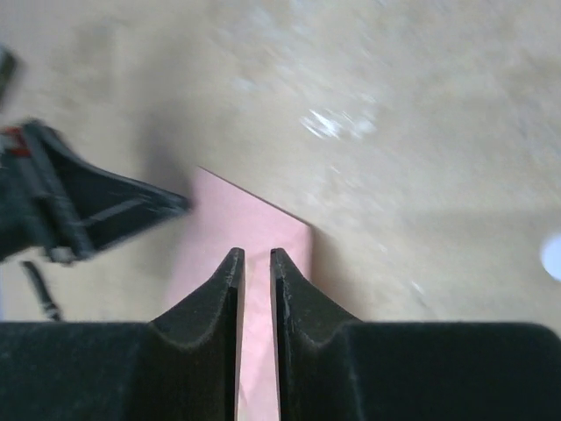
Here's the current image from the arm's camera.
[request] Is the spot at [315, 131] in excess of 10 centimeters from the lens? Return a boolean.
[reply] true
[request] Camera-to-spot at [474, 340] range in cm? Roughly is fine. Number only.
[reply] 3
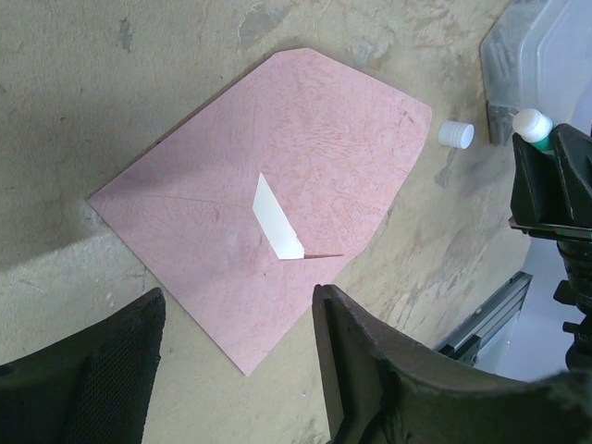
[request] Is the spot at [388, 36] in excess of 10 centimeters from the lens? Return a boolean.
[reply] true
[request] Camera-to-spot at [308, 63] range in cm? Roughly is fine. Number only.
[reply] 21
